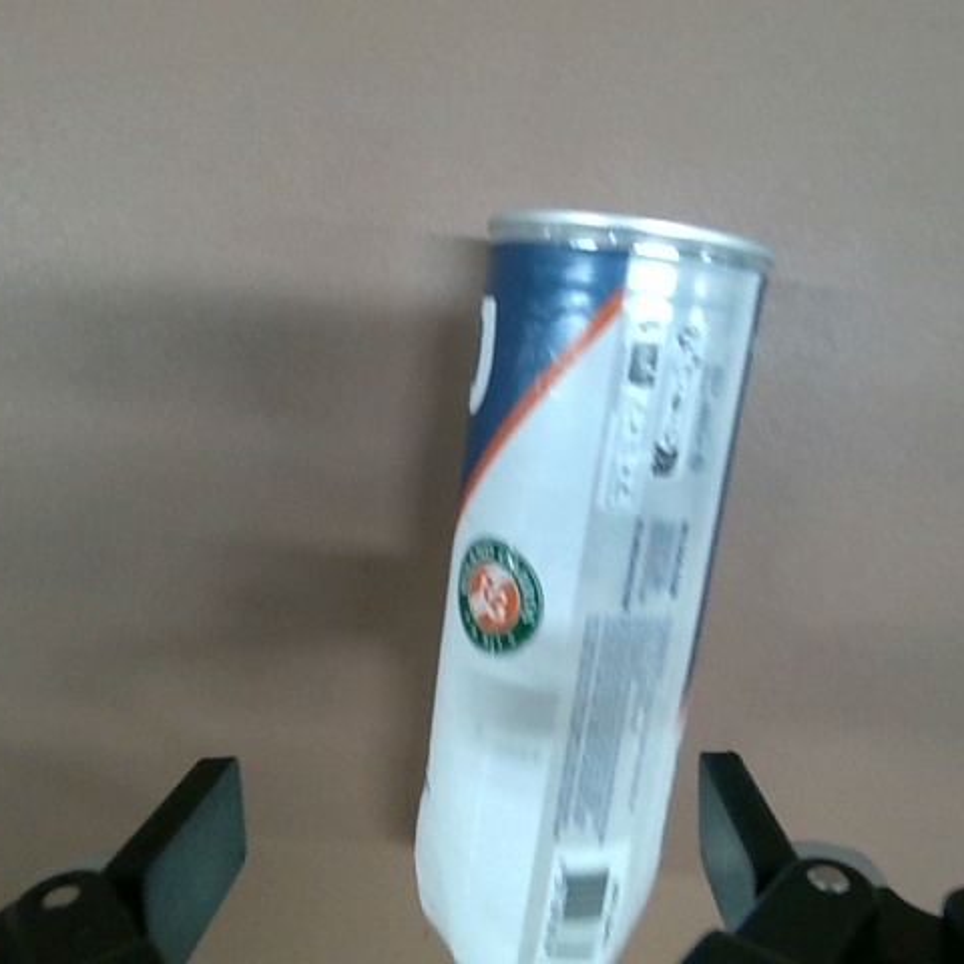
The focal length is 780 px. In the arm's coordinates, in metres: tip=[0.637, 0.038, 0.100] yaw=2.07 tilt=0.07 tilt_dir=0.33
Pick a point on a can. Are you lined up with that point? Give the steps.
Can: pixel (577, 603)
Spot straight below the gripper: (481, 690)
Error right in the image ≈ 0.024 m
Error up in the image ≈ 0.026 m
Image right, in the arm's axes = (cos(yaw), sin(yaw)) = (cos(2.07), sin(2.07)) = (-0.479, 0.878)
Image up, in the arm's axes = (-sin(yaw), cos(yaw)) = (-0.878, -0.479)
Move = error right × image right + error up × image up = 0.024 × (-0.479, 0.878) + 0.026 × (-0.878, -0.479) = (-0.034, 0.009) m
Target = tip + move = (0.637, 0.038) + (-0.034, 0.009) = (0.603, 0.047) m
Distance to move = √((-0.034)² + 0.009²) = 0.035 m
Lined up (within 0.02 m)? 0.035 ≥ 0.02, so no
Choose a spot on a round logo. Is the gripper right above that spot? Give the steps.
Round logo: pixel (501, 597)
Spot straight below the gripper: (481, 690)
Error right in the image ≈ 0.006 m
Error up in the image ≈ 0.025 m
Image right, in the arm's axes = (cos(yaw), sin(yaw)) = (cos(2.07), sin(2.07)) = (-0.479, 0.878)
Image up, in the arm's axes = (-sin(yaw), cos(yaw)) = (-0.878, -0.479)
Move = error right × image right + error up × image up = 0.006 × (-0.479, 0.878) + 0.025 × (-0.878, -0.479) = (-0.025, -0.007) m
Target = tip + move = (0.637, 0.038) + (-0.025, -0.007) = (0.612, 0.031) m
Distance to move = √((-0.025)² + (-0.007)²) = 0.026 m
Lined up (within 0.02 m)? 0.026 ≥ 0.02, so no
